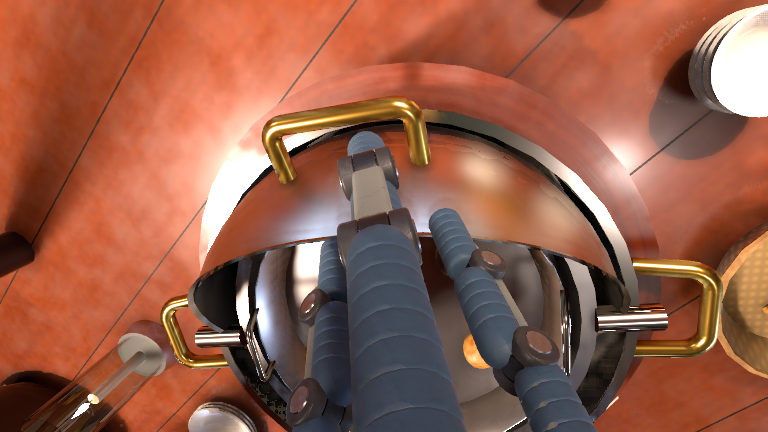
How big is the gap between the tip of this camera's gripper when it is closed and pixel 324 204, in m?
0.09

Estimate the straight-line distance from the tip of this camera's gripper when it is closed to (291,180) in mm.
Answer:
139

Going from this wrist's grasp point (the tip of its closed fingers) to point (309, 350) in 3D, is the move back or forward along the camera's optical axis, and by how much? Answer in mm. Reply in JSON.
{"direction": "back", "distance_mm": 29}

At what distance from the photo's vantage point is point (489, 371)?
455 millimetres

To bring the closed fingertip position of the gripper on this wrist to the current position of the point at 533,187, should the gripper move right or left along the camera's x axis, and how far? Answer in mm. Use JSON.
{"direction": "right", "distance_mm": 107}

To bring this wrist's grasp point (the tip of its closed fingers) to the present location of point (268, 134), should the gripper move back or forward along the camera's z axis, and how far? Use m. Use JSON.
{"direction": "forward", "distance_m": 0.092}

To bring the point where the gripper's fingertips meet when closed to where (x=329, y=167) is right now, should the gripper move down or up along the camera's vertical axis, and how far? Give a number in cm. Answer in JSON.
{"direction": "up", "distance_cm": 3.8}

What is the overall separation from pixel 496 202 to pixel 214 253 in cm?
21.2

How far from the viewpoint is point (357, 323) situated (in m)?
0.07

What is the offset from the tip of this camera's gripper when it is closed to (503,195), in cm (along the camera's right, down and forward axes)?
(7.9, -1.7, 9.0)

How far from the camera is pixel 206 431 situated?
33.86 inches

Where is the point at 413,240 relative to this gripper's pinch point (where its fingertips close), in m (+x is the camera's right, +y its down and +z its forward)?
(0.006, 0.002, -0.086)

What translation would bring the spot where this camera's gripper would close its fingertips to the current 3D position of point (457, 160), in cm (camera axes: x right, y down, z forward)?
(5.1, -4.2, 10.6)

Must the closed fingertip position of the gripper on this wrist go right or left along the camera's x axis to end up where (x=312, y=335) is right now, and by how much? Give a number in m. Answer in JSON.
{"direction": "left", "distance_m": 0.028}

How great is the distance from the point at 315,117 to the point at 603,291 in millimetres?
317

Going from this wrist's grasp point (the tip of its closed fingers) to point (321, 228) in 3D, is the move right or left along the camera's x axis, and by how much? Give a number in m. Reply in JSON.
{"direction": "left", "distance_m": 0.040}

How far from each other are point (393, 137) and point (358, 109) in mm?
62

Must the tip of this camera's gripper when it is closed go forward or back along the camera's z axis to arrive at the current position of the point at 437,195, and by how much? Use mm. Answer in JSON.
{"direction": "forward", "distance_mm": 78}

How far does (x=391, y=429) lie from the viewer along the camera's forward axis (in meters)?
0.05

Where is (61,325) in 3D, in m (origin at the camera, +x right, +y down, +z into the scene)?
(-0.692, 0.235, 0.858)
